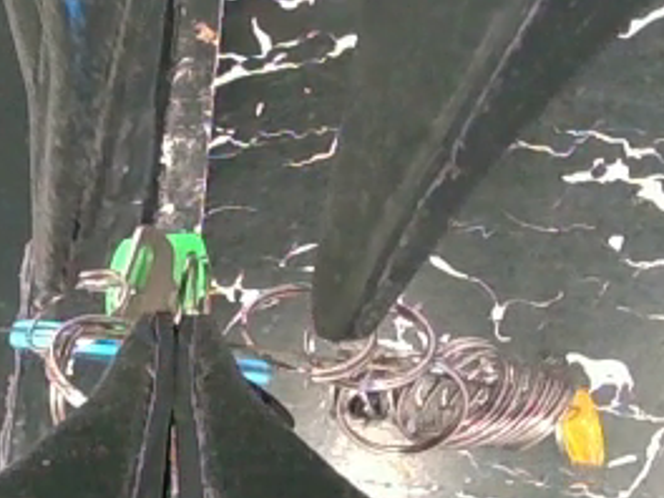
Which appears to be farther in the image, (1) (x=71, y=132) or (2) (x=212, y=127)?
(2) (x=212, y=127)

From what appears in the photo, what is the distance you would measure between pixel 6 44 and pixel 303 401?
27.7 centimetres

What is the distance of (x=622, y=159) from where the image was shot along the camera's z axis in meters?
0.449

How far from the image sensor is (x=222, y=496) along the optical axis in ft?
0.267

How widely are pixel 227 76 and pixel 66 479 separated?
1.458 feet

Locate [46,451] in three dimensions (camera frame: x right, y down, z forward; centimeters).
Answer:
(-2.7, 1.9, 9.0)

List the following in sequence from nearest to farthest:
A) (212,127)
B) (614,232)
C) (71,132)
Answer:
1. (71,132)
2. (614,232)
3. (212,127)

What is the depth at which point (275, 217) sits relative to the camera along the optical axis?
1.608ft

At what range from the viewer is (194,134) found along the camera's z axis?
514 mm

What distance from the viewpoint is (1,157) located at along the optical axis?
545 mm

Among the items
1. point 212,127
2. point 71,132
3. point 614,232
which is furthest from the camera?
point 212,127

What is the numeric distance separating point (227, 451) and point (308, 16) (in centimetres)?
43.5

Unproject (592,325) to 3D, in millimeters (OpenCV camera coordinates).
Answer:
(109, 32, 440)

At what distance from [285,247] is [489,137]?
36.2cm

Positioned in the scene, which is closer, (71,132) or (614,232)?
(71,132)

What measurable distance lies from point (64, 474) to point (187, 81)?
453mm

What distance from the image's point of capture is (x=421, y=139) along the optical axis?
129 millimetres

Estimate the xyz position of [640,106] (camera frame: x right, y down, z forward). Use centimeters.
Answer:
(13.3, -6.3, 45.1)

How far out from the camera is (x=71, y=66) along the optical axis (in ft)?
0.358

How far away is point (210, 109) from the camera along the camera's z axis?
51.3 centimetres

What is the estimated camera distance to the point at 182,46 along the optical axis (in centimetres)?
52.3
